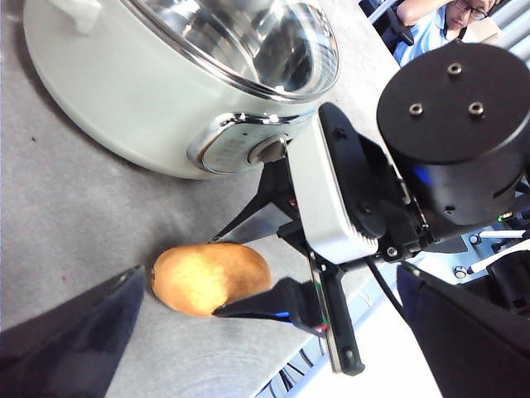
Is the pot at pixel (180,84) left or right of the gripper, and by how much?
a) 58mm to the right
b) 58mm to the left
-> b
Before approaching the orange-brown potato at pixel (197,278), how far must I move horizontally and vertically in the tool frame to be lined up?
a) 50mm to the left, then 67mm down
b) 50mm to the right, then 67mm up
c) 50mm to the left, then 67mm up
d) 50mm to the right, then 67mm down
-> a
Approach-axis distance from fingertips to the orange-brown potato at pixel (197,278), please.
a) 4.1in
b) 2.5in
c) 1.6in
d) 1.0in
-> a
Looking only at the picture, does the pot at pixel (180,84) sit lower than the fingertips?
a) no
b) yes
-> a
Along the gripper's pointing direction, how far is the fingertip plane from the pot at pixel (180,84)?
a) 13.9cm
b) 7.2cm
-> a
